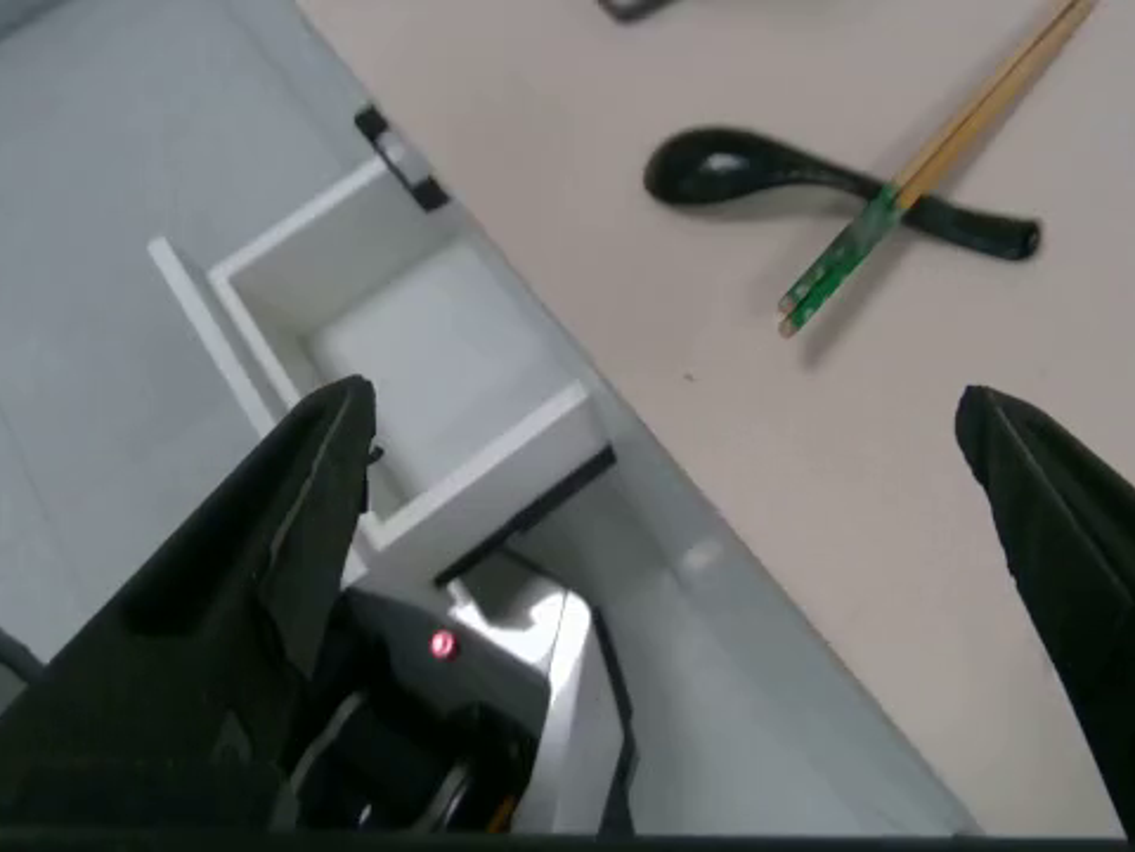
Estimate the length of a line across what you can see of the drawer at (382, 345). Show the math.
Physical span ≈ 34.1 cm
Endpoints: (292, 216), (505, 521)
Apparent span = √((505 − 292)² + (521 − 216)²) = 372 px
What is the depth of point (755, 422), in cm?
33.4
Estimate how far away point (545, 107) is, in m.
0.39
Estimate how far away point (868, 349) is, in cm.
34.5
